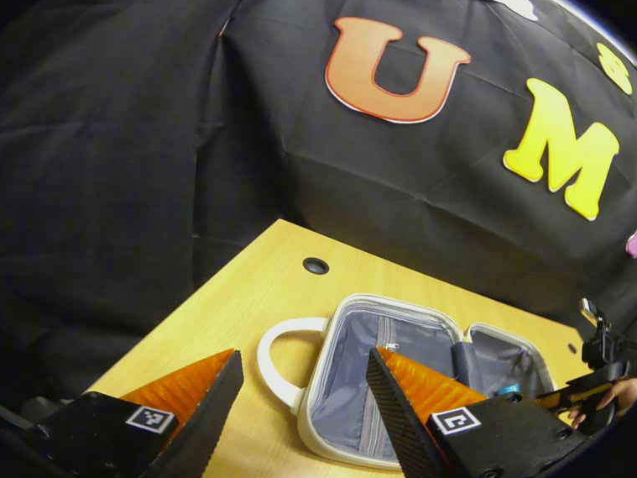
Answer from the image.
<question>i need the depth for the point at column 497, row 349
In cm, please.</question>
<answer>36.6</answer>
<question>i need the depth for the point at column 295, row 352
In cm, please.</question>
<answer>31.4</answer>
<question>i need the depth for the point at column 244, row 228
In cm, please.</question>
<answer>68.1</answer>
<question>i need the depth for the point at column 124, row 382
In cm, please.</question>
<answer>19.3</answer>
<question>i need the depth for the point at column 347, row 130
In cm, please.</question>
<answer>52.7</answer>
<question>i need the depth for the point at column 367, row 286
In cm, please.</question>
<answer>49.6</answer>
